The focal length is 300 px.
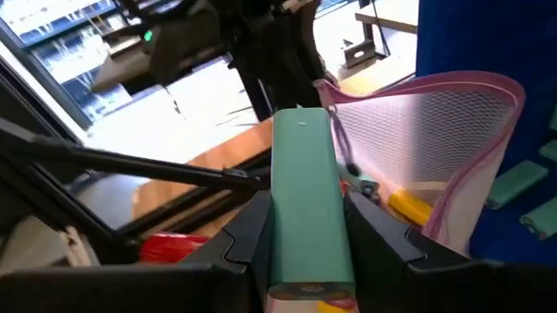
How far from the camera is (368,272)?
82mm

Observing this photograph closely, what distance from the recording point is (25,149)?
0.314 m

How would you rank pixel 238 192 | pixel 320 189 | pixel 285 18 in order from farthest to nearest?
pixel 238 192, pixel 285 18, pixel 320 189

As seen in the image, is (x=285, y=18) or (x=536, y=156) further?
(x=536, y=156)

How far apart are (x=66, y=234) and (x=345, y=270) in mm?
410

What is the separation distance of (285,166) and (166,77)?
12.3 centimetres

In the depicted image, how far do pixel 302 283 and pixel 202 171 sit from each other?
1.151 ft

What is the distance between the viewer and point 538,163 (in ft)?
1.073

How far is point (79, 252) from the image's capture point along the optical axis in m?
0.373

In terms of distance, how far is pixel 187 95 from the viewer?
2999 mm

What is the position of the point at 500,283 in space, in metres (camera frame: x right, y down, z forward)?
(0.030, 0.017, 0.040)

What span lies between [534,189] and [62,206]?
0.530 meters

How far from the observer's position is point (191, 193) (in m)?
0.489

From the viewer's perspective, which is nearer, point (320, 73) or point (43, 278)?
point (43, 278)

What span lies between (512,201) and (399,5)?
2.448 feet

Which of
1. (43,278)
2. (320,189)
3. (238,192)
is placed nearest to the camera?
(43,278)

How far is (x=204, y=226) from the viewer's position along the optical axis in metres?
0.447

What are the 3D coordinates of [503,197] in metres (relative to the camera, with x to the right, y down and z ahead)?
(0.233, 0.042, 0.304)

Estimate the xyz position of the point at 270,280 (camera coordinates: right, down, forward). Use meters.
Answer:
(-0.002, 0.034, 0.083)

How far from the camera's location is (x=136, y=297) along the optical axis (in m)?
0.036

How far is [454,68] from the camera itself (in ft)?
0.823

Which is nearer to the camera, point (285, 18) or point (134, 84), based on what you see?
point (285, 18)

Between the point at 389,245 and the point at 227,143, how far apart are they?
1.815ft
